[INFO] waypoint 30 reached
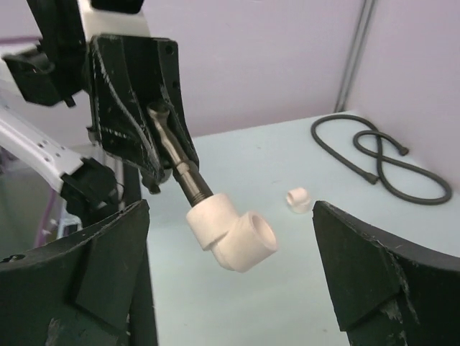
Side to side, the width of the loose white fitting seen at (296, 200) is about 5 centimeters.
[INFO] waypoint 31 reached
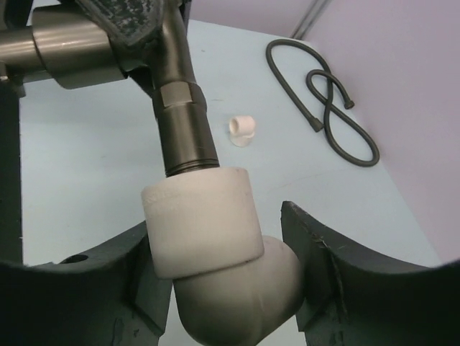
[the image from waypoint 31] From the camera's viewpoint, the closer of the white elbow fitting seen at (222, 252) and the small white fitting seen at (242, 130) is the white elbow fitting.
